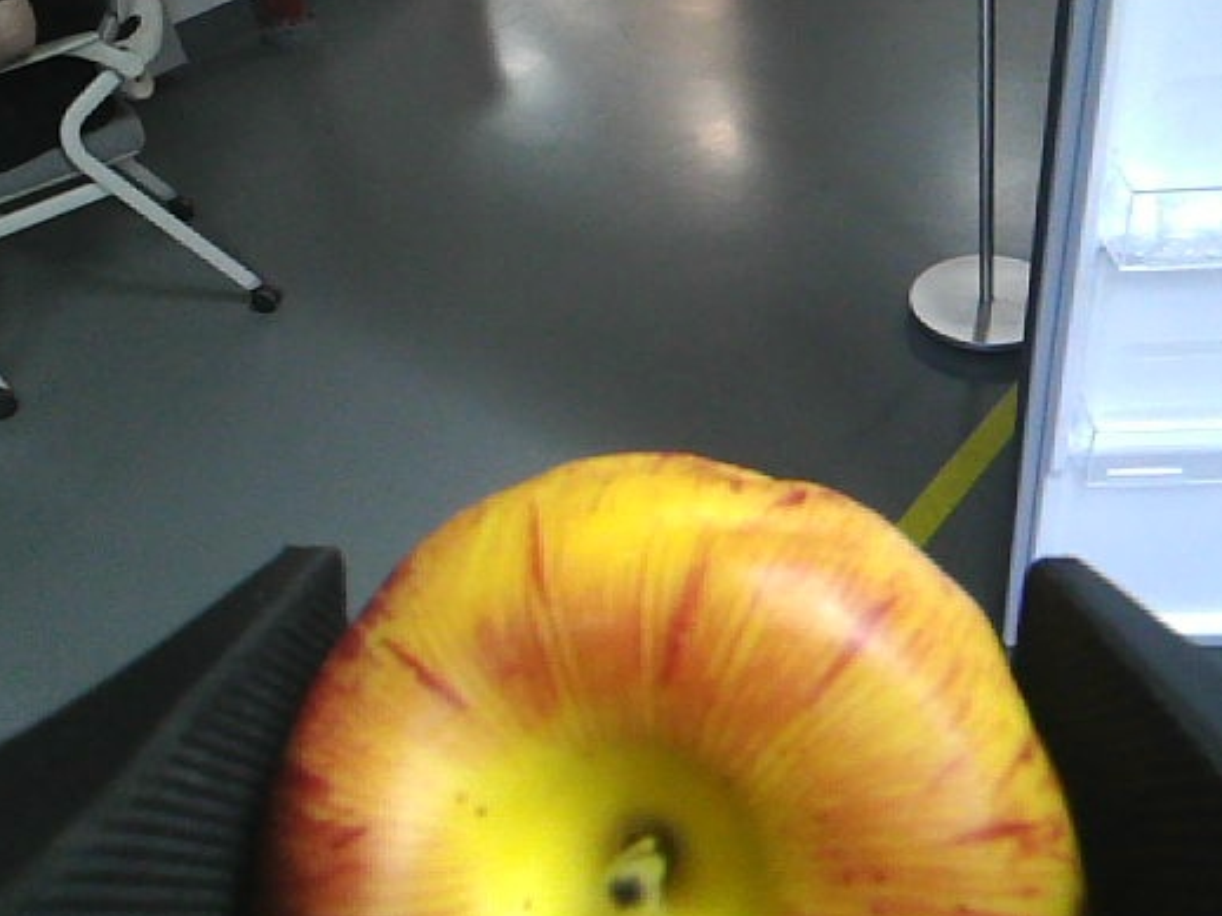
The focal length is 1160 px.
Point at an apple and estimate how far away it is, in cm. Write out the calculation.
Position in the image: (669, 702)
Endpoints: (307, 701), (1020, 701)
Apparent size = 1020 − 307 = 713 px
Actual size ≈ 5.8 cm
Distance = focal length × actual size / apparent size = 1160 × 5.8 / 713 = 9.4 cm
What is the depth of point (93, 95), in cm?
202.0
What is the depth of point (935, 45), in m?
3.04
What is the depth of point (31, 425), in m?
2.13
